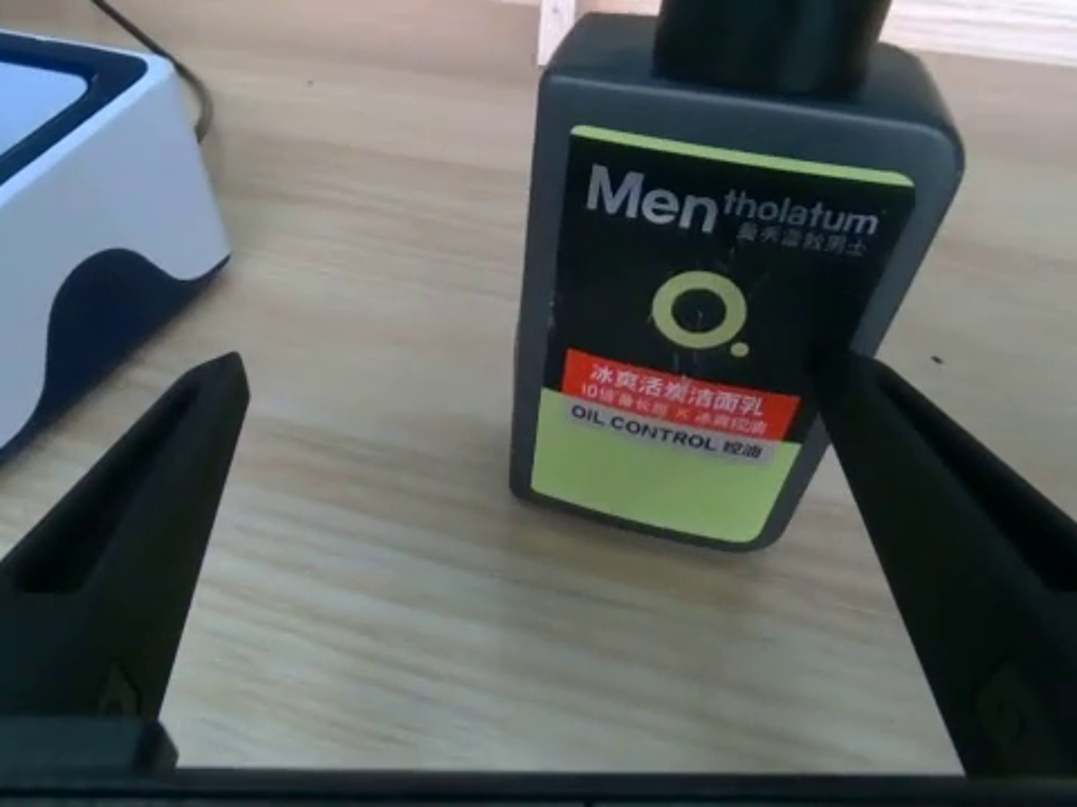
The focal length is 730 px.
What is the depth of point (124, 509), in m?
0.089
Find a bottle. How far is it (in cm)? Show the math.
Location: (746, 178)
Endpoints: (527, 249), (909, 284)
Size in pixels = sqrt((909 - 527)^2 + (284 - 249)^2) = 384 px
Physical size: about 6.4 cm
Distance from the camera = focal length * physical size / size in pixels = 730 * 6.4 / 384 = 12.2 cm
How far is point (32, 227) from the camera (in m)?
0.162
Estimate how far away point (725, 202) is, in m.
0.119
